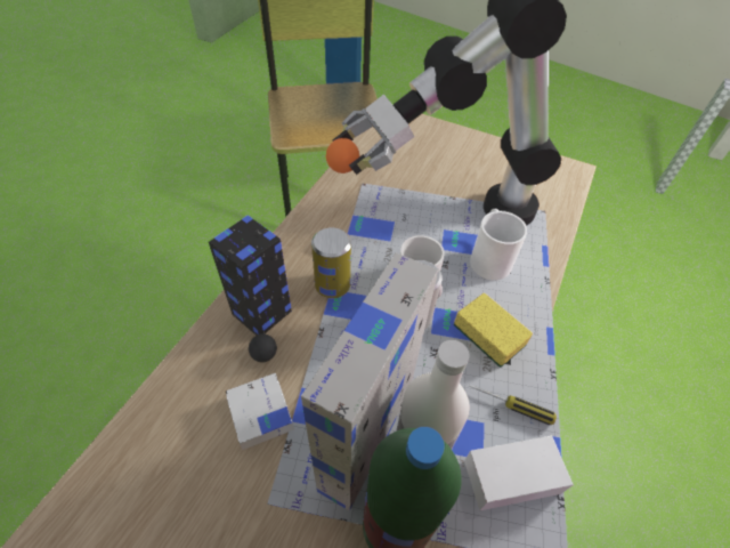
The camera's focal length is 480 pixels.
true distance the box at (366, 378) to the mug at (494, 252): 19 in
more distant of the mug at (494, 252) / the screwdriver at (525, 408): The mug
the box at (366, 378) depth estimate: 17 in
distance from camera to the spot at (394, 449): 17 in
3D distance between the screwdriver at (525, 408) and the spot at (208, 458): 19 in
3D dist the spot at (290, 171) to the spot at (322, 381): 80 in
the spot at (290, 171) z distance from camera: 93 in
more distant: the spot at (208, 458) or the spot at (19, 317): The spot at (19, 317)
